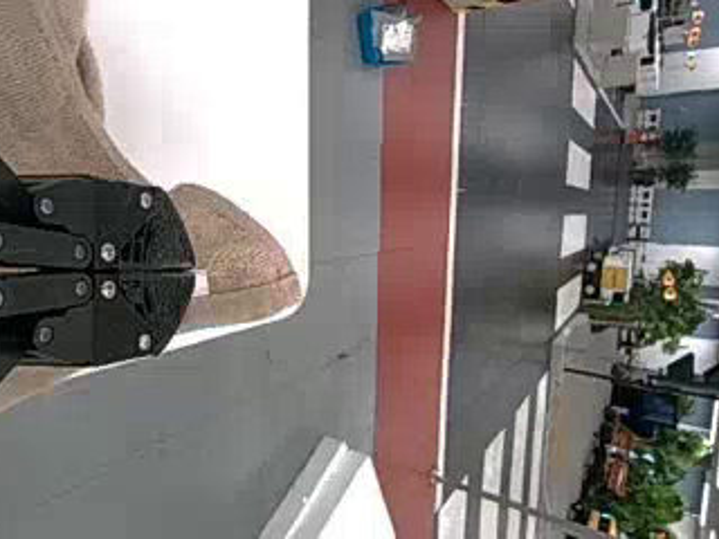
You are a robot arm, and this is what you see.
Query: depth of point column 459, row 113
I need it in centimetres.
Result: 303.2
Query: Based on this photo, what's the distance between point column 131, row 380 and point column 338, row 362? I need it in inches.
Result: 37.4
